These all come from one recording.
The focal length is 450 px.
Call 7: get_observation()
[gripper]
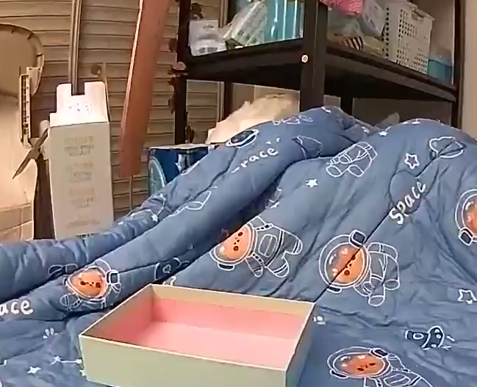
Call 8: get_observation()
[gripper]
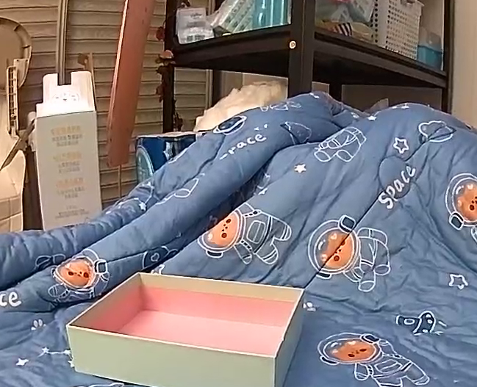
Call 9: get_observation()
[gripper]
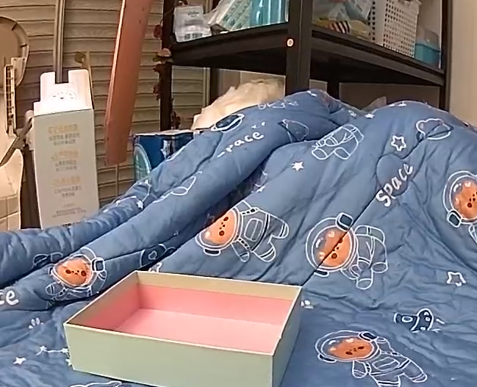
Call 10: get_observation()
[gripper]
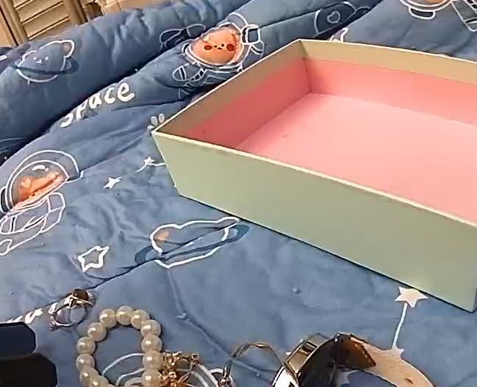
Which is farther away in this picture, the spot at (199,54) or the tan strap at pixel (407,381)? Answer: spot at (199,54)
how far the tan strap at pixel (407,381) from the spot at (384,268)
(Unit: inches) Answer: 2.2
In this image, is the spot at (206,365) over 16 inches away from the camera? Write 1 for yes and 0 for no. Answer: 0
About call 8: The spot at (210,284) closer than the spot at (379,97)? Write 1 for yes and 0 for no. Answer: 1
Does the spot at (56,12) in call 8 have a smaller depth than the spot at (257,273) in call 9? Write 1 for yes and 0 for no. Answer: 0
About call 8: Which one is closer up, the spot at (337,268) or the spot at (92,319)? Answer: spot at (92,319)
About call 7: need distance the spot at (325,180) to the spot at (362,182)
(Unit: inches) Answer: 1.9
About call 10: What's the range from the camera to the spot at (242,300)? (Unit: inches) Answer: 8.2
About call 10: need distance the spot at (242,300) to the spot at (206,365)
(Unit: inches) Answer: 1.5
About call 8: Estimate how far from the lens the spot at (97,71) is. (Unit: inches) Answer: 68.1
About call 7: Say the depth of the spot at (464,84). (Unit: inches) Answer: 55.6
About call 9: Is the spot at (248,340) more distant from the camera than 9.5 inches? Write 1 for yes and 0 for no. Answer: 1
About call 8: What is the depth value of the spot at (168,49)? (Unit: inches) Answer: 47.4
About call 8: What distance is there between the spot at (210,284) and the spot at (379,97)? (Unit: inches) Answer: 50.8
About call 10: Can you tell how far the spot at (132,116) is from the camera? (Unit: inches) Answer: 15.0
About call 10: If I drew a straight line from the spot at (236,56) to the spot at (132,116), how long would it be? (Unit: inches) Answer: 4.1
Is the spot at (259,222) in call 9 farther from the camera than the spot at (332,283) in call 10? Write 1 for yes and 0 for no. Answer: 1
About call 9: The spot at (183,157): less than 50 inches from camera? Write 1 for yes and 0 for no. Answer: 1
